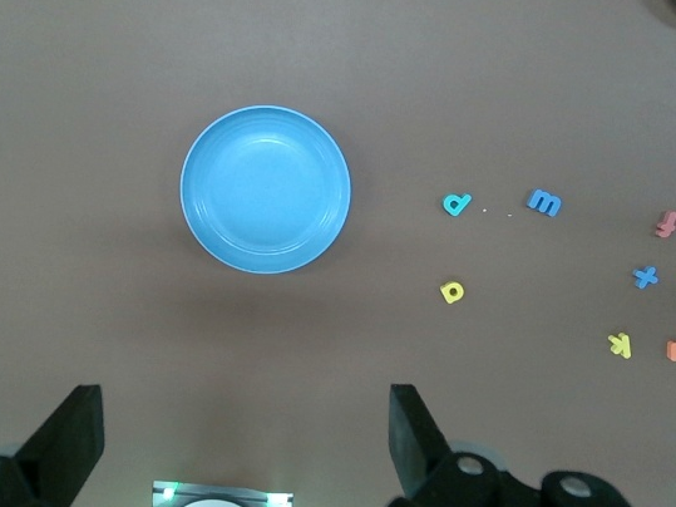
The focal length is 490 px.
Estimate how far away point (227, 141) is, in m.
0.569
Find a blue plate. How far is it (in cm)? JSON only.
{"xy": [265, 188], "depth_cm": 58.2}
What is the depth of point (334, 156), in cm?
56.0
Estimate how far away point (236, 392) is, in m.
0.640
